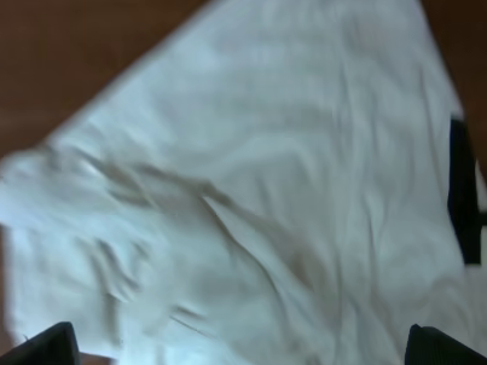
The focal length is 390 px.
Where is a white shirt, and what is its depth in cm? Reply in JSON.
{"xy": [267, 201], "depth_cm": 19.5}
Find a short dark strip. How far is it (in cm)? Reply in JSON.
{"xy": [459, 195], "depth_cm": 22.9}
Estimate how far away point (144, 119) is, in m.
0.19
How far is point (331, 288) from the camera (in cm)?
19.6
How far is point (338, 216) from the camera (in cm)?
20.6
